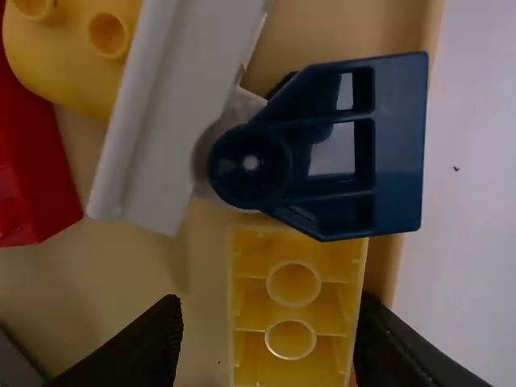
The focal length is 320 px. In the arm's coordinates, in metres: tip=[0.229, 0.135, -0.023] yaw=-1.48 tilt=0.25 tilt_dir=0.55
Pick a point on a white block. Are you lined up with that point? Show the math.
White block: at (173, 106)
Spot straight below the gripper: (266, 310)
Offset right in the picture ≈ -0.010 m
Offset up in the picture ≈ 0.058 m
Picture right, in the arm's axes = (cos(yaw), sin(yaw)) = (cos(-1.48), sin(-1.48)) = (0.091, -0.996)
Picture up, in the arm's axes = (-sin(yaw), cos(yaw)) = (0.996, 0.091)
Move = offset right · picture right + offset up · picture up = -0.010 · (0.091, -0.996) + 0.058 · (0.996, 0.091) = (0.057, 0.015) m
Goal = tip + move = (0.229, 0.135) + (0.057, 0.015) = (0.286, 0.150) m
Distance to move = √(0.057² + 0.015²) = 0.059 m
Lined up (within 0.02 m)? 0.059 ≥ 0.02, so no
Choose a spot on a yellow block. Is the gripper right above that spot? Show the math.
Yellow block: at (294, 310)
Spot straight below the gripper: (266, 310)
Offset right in the picture ≈ 0.009 m
Offset up in the picture ≈ 0.009 m
Picture right, in the arm's axes = (cos(yaw), sin(yaw)) = (cos(-1.48), sin(-1.48)) = (0.091, -0.996)
Picture up, in the arm's axes = (-sin(yaw), cos(yaw)) = (0.996, 0.091)
Move = offset right · picture right + offset up · picture up = 0.009 · (0.091, -0.996) + 0.009 · (0.996, 0.091) = (0.010, -0.008) m
Goal = tip + move = (0.229, 0.135) + (0.010, -0.008) = (0.239, 0.127) m
Distance to move = √(0.010² + (-0.008)²) = 0.013 m
Lined up (within 0.02 m)? 0.013 < 0.02, so yes
